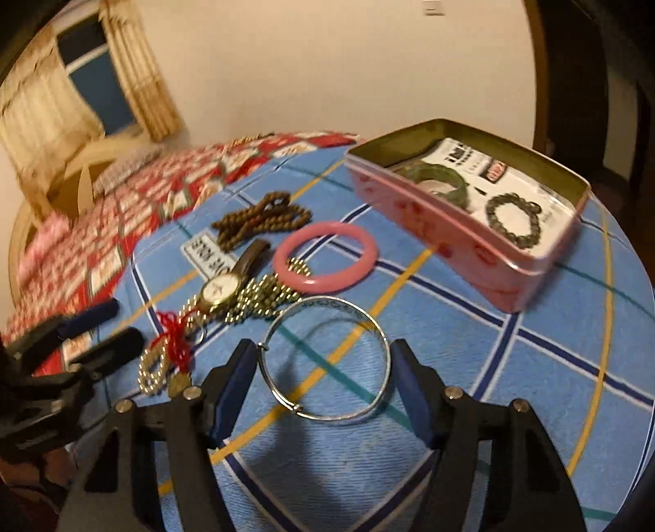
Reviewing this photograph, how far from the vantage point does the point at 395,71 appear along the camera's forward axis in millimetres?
859

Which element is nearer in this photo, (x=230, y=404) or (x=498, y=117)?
(x=230, y=404)

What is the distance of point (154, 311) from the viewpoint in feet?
0.619

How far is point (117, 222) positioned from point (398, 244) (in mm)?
703

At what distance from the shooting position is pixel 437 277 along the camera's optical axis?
15.4cm

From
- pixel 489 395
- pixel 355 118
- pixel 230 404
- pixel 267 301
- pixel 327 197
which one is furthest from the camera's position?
pixel 355 118

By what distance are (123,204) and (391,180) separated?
913mm

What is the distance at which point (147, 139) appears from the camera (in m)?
1.405

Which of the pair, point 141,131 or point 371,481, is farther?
point 141,131

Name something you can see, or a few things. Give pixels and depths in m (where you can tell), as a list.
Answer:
- dark bead bracelet (513, 218)
- watch (221, 288): 0.178 m
- smooth pink ring (325, 255)
- tin (442, 228): 0.145 m
- blue plaid cloth (470, 348): 0.115 m
- bangle (325, 360)

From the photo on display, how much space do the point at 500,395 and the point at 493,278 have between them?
66mm

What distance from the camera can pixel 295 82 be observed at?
1192 mm

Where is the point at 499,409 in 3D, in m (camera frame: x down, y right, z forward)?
(0.045, 0.062, 0.062)

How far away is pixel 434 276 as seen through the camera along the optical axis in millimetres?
155

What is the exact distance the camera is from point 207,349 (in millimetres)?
158

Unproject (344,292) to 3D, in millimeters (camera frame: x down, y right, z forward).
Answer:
(8, 16, 162)

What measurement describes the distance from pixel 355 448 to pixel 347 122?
154.4 centimetres

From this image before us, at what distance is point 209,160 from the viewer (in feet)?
1.811
